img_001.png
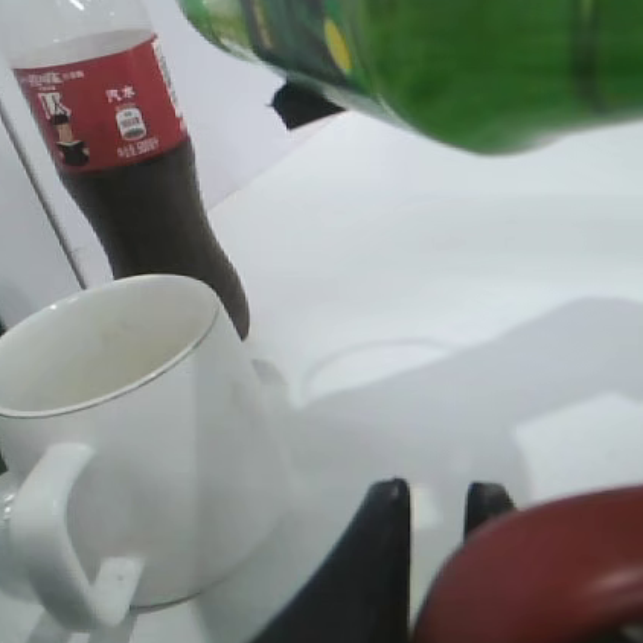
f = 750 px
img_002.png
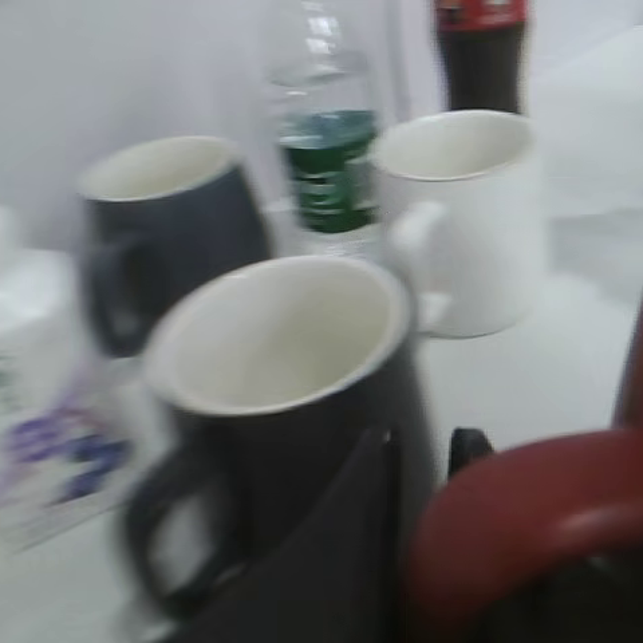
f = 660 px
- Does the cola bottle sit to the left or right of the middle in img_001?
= left
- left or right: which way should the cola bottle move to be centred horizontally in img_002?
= left
